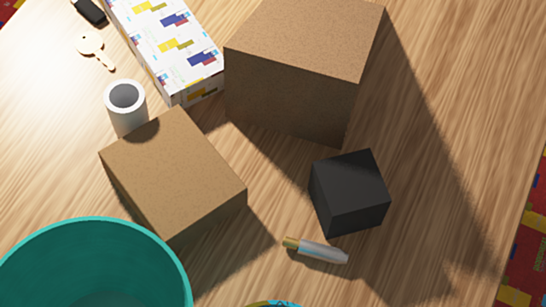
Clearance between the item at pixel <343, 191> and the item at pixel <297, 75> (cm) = 2.8cm
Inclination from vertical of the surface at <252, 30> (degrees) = 59°
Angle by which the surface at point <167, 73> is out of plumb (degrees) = 90°
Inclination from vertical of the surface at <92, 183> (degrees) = 90°
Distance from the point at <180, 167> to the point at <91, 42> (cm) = 17.7cm
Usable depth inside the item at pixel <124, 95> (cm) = 4.7cm
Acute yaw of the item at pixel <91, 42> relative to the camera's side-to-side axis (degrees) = 49°
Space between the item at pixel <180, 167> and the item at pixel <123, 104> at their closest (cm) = 0.5cm
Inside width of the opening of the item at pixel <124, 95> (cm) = 2.5cm
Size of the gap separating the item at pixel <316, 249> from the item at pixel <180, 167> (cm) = 4.4cm
